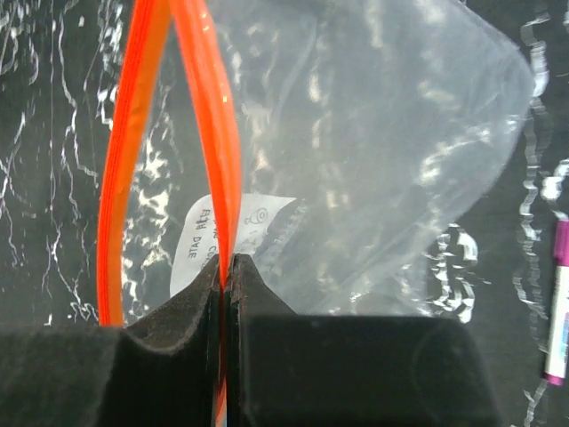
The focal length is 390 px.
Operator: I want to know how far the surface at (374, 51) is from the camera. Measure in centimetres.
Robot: 35.7 centimetres
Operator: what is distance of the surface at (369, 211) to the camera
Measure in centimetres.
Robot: 35.1 centimetres
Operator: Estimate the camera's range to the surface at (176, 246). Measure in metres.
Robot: 0.342 metres
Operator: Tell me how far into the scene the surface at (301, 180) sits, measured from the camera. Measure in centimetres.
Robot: 34.9 centimetres
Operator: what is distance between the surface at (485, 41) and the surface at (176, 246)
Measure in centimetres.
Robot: 33.3 centimetres
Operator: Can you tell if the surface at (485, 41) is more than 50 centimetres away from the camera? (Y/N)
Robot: N
